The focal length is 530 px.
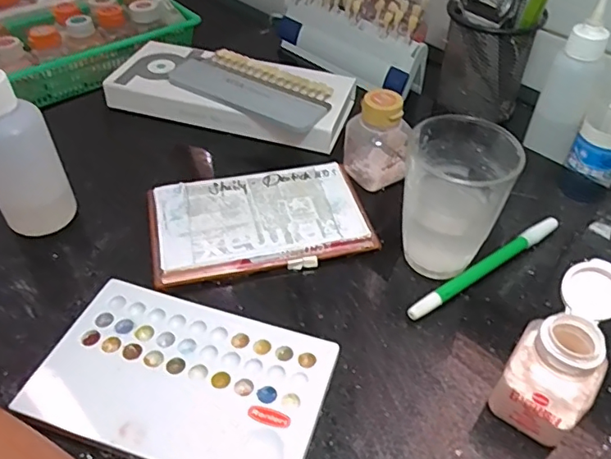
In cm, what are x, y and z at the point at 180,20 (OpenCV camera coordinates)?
(-15.4, -25.9, 65.8)

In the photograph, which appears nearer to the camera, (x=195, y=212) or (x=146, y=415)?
(x=146, y=415)

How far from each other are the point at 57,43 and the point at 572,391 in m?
0.627

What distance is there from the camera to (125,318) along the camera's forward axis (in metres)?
0.319

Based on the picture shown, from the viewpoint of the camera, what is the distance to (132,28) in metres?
0.643

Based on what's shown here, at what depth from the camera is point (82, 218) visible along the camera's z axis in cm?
39.5

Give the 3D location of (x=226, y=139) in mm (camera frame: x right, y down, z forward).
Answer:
(-70, -81, 474)

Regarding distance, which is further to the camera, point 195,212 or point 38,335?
point 195,212

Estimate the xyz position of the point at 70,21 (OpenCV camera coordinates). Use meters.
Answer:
(-0.271, -0.239, 0.616)

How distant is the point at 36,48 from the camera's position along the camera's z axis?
1.944 feet

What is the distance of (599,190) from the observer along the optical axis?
0.454m

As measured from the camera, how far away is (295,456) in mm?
262

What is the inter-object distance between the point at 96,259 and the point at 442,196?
23.6cm

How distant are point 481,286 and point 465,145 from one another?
0.095 metres

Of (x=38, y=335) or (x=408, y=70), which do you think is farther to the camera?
(x=408, y=70)

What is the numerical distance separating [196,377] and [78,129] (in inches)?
8.11

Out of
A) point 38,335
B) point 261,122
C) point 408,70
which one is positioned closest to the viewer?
point 38,335

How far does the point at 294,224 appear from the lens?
37.6cm

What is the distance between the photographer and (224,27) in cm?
83.0

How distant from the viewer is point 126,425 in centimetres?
27.2

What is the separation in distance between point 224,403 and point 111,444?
2.28 inches

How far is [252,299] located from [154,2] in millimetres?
470

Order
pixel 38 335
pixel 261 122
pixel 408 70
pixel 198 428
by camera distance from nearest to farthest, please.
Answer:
pixel 198 428, pixel 38 335, pixel 261 122, pixel 408 70
